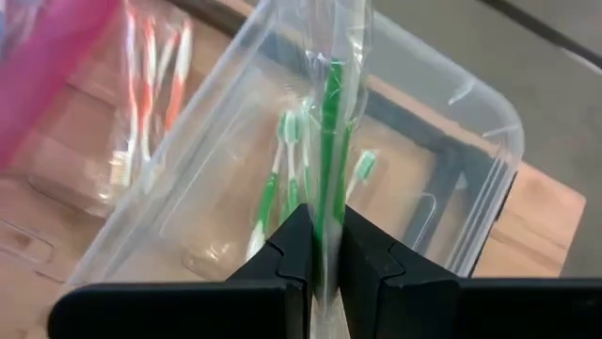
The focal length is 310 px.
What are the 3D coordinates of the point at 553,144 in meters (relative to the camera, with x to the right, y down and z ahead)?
(1.099, -0.097, 1.313)

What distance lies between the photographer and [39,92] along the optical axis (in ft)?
0.935

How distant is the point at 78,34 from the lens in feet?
0.958

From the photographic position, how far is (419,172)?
33.5cm

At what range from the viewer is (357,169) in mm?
321

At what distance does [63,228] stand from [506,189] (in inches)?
17.50

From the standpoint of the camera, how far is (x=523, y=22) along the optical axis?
1376mm

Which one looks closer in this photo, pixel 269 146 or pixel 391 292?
pixel 391 292

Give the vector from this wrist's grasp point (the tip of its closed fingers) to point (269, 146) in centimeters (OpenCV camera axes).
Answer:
(-4.2, -4.0, 20.9)

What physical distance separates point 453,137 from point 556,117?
140.0 centimetres

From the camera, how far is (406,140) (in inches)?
13.26

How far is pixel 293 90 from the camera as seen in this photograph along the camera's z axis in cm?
32.8

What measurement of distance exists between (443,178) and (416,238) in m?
0.072

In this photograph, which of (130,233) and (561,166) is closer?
(130,233)

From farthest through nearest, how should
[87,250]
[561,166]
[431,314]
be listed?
[561,166]
[87,250]
[431,314]

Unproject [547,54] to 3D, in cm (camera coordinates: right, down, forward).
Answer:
(112.0, -50.8, 136.9)

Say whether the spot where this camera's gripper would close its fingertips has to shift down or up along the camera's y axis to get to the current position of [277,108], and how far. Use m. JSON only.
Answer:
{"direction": "up", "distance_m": 0.080}

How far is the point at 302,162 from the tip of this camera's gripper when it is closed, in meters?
0.202

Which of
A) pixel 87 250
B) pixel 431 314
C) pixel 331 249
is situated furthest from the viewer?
pixel 87 250

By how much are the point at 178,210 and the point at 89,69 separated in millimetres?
169

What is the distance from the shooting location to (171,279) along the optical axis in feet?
0.965

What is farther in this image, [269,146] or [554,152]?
[554,152]

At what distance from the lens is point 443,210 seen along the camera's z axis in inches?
12.96

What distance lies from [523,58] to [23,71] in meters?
1.696

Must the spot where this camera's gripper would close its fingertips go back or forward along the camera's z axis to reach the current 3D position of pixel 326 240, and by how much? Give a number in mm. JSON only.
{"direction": "back", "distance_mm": 23}

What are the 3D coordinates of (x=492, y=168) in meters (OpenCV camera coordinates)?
(0.210, 0.001, 0.332)

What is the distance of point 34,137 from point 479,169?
1.483 feet
